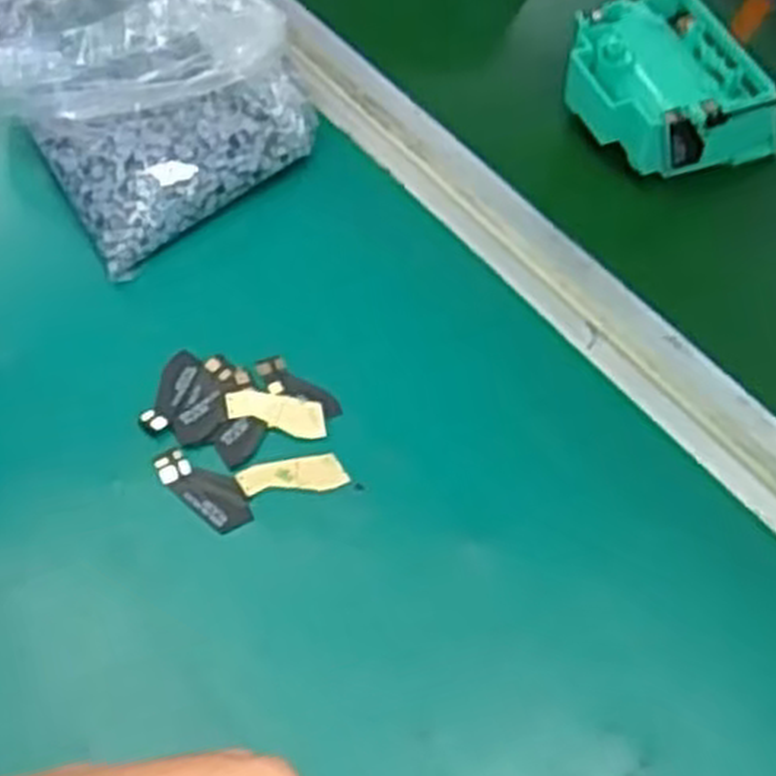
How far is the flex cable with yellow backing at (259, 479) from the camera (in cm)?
35.8
